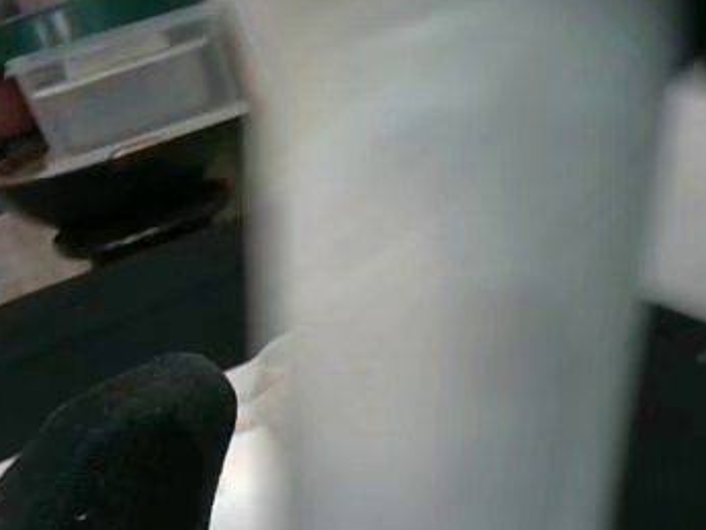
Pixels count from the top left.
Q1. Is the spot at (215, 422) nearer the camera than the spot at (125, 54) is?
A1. yes

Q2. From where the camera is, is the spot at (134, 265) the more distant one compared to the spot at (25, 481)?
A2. yes

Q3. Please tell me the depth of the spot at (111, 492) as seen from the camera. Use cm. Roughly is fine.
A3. approximately 7 cm

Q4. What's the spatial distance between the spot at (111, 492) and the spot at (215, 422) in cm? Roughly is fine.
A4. approximately 2 cm

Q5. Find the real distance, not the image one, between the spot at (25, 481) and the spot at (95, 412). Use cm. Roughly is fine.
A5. approximately 1 cm

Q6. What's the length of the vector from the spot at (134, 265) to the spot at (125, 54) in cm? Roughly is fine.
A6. approximately 29 cm

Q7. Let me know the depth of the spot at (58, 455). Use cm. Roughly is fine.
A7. approximately 7 cm

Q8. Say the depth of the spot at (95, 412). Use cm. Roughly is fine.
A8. approximately 8 cm

